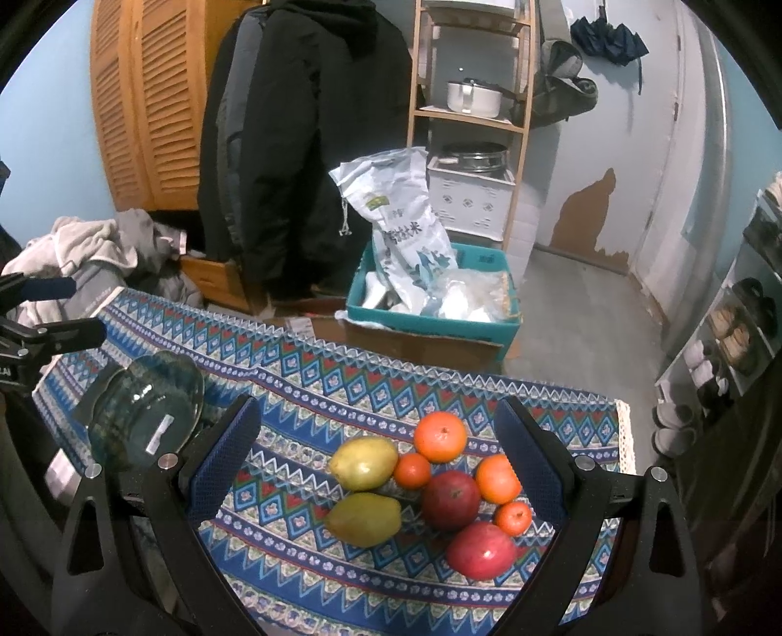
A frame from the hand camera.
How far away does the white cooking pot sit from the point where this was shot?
23 inches

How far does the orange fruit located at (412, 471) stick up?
1 inch

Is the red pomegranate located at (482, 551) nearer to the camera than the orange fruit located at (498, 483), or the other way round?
the red pomegranate

